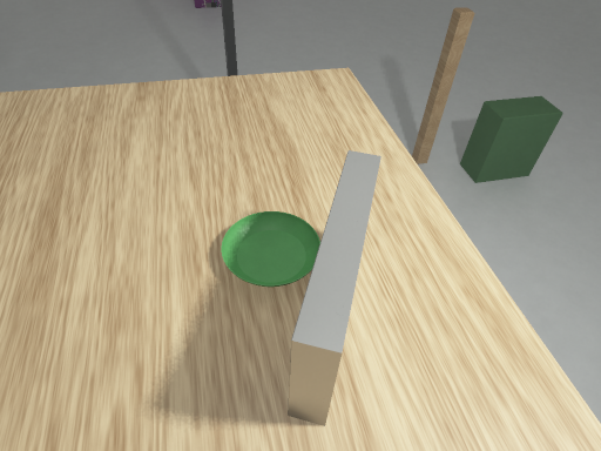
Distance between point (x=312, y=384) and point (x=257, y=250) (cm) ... 16.7 cm
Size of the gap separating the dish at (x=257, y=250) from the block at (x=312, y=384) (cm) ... 0.8 cm
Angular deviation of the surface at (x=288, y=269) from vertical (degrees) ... 90°
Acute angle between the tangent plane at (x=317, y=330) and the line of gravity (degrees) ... 90°
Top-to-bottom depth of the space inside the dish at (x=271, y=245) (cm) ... 1.3 cm
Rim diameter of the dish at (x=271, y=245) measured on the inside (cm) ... 8.7 cm
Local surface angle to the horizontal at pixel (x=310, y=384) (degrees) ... 90°
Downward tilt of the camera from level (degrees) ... 45°
